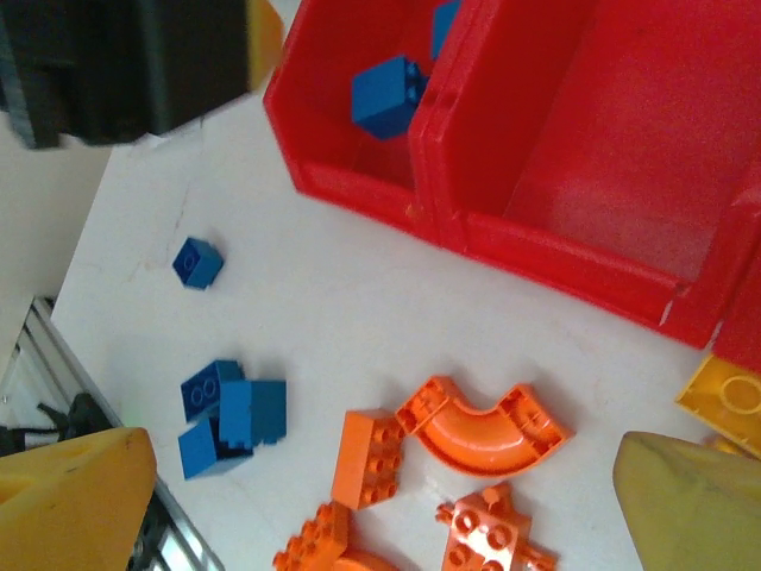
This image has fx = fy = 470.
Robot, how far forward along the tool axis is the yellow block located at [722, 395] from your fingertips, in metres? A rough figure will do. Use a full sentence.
Counting only the direction the gripper points, the yellow block located at [722, 395] is ahead of the jaw tips by 0.07m.
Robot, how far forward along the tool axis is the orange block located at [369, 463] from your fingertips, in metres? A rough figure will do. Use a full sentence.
Counting only the direction the gripper points, the orange block located at [369, 463] is ahead of the jaw tips by 0.11m.
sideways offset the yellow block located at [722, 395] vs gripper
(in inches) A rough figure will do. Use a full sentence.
For the fingers to line up with the yellow block located at [722, 395], the hand should shift 5in right.
